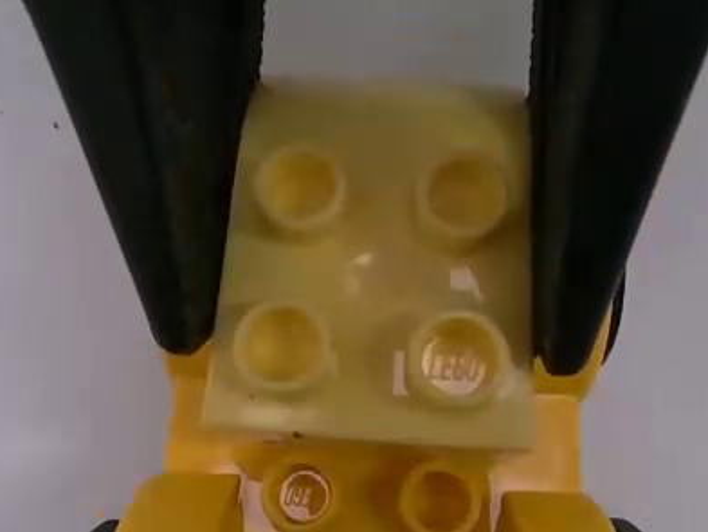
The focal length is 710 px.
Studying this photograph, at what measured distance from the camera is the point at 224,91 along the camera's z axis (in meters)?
0.074

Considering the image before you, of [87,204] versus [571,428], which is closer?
[571,428]

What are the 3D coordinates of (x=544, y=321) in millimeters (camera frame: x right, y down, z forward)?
(20, 6, 74)

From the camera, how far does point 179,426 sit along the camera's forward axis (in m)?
0.088

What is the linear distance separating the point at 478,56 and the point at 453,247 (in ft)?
0.221

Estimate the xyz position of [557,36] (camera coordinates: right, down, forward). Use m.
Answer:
(0.018, -0.020, 0.063)

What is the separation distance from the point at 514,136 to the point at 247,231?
0.032 meters

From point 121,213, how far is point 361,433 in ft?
0.108

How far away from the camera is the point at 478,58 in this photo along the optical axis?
5.16 inches

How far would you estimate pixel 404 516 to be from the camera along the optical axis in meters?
0.080

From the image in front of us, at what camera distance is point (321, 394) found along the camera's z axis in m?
0.074

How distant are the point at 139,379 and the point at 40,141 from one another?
5.0 centimetres

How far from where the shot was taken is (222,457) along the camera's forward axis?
8.6 centimetres

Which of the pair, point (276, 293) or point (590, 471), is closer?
point (276, 293)

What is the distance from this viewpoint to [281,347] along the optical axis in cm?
7.4

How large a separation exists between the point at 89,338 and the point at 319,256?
5.7 centimetres

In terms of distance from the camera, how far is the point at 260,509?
8.4cm

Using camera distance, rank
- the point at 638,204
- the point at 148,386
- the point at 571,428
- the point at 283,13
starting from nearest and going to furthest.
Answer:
the point at 638,204 < the point at 571,428 < the point at 148,386 < the point at 283,13

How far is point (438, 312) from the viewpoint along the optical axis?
0.247ft

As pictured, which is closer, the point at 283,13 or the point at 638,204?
the point at 638,204

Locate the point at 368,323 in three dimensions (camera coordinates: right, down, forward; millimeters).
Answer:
(2, 6, 75)

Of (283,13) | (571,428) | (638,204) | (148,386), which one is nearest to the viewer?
(638,204)
